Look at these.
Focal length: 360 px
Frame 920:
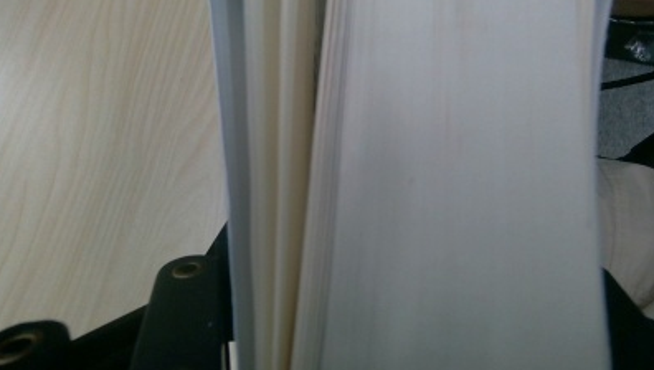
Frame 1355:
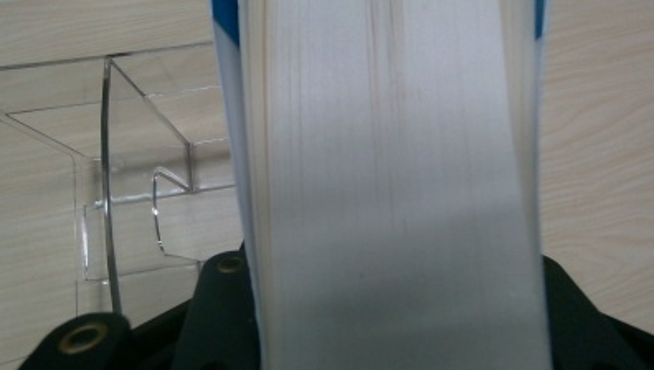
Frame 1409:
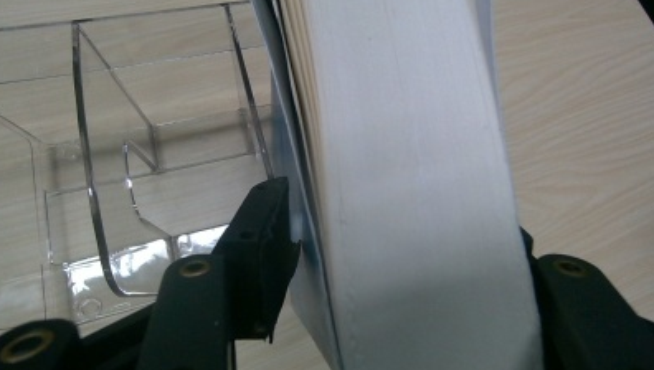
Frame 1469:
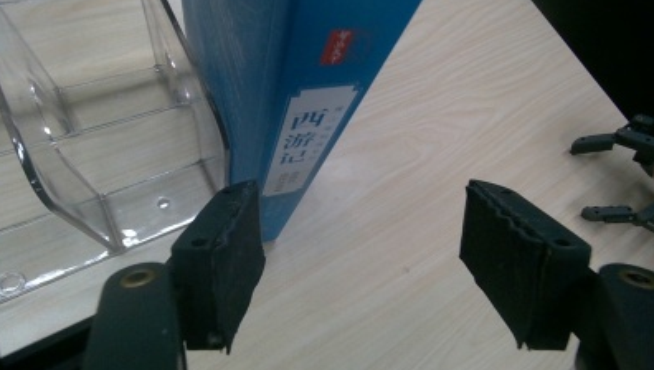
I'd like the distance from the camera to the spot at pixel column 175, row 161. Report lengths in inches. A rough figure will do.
11 inches
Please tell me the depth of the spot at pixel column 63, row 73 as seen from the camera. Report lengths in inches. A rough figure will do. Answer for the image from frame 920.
12 inches
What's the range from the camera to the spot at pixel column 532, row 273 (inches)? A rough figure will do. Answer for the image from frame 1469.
3 inches
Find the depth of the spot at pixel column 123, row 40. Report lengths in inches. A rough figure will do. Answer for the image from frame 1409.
8 inches
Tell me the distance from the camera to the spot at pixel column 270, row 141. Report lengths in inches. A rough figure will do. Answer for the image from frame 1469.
5 inches
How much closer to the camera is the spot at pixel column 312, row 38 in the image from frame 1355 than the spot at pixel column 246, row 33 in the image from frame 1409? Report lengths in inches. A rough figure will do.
6 inches
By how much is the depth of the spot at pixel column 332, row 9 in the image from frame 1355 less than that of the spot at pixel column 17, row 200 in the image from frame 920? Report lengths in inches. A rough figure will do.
9 inches
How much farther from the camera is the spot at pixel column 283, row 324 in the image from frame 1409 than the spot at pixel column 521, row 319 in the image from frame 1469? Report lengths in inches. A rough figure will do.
8 inches
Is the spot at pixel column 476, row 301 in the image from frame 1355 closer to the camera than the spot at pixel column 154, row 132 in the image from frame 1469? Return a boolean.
true
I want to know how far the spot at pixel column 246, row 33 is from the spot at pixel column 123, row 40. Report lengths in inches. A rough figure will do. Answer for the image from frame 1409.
3 inches
